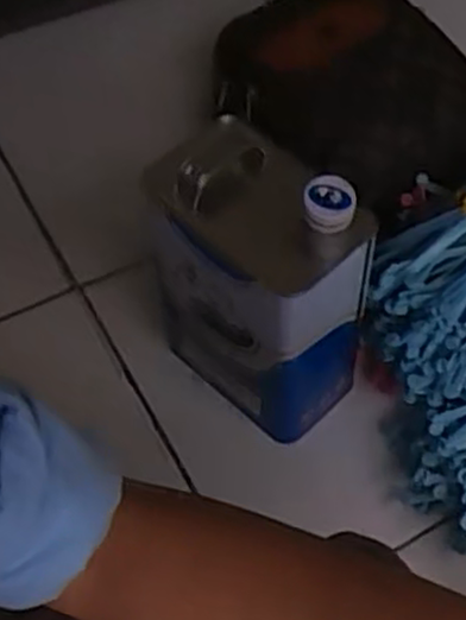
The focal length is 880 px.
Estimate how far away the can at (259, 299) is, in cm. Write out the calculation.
Opposite edges: (263, 135), (263, 431)
True size ~ 25.1 cm
Size in pixels = 431 - 135 = 296 px
Depth = focal length * true size / size in pixels = 880 * 25.1 / 296 = 74.6 cm
